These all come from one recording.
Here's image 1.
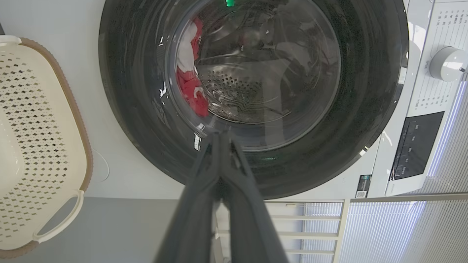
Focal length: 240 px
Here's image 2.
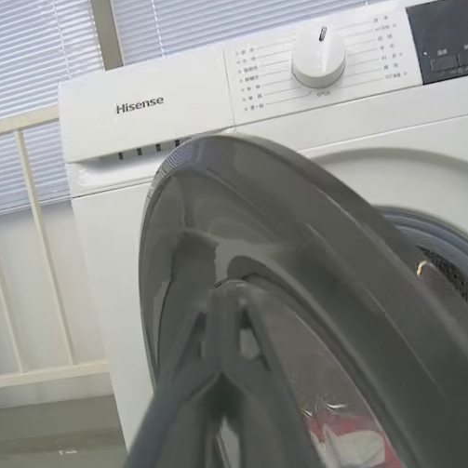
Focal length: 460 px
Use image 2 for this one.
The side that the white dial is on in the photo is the right.
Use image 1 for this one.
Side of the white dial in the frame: right.
